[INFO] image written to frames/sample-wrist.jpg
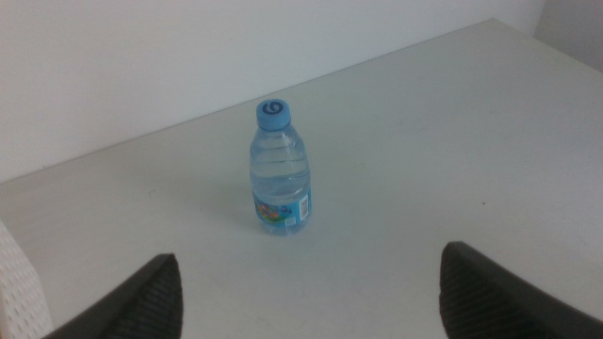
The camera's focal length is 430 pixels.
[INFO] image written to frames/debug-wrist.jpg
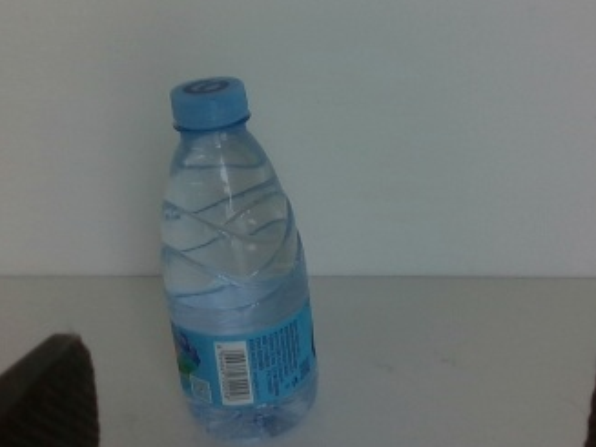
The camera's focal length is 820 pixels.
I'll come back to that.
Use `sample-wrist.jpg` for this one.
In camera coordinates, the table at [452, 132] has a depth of 0.609 meters.
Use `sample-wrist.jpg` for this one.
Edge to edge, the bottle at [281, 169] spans 0.059 meters.
